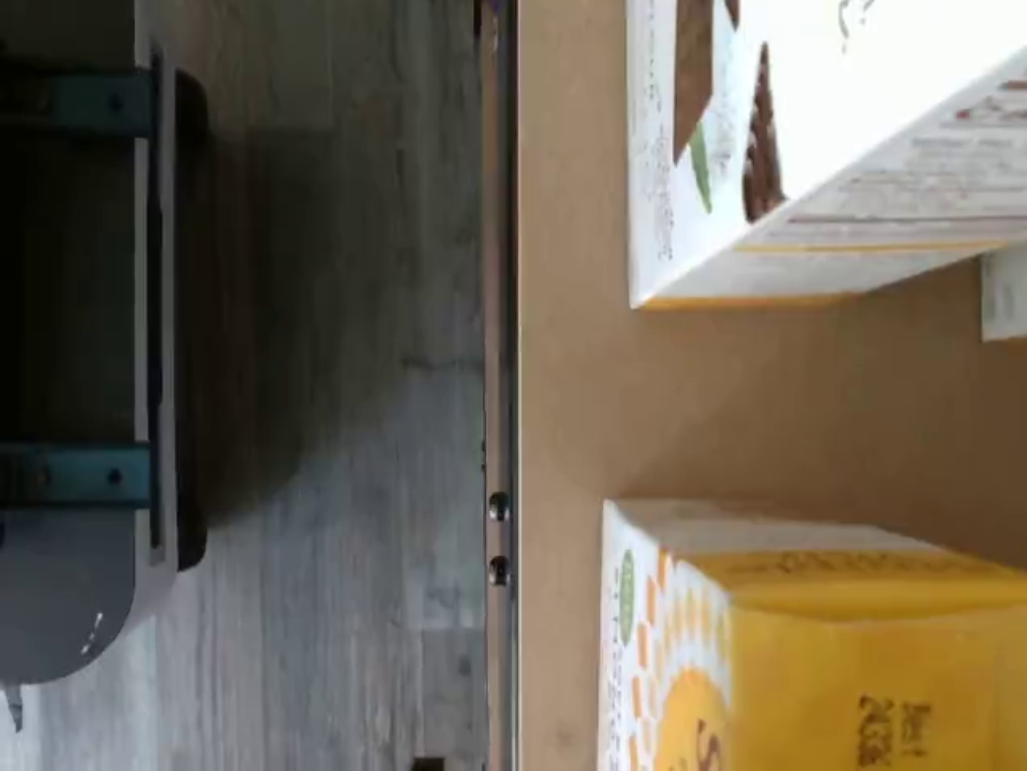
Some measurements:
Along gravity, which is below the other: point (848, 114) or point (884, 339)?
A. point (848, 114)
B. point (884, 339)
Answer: B.
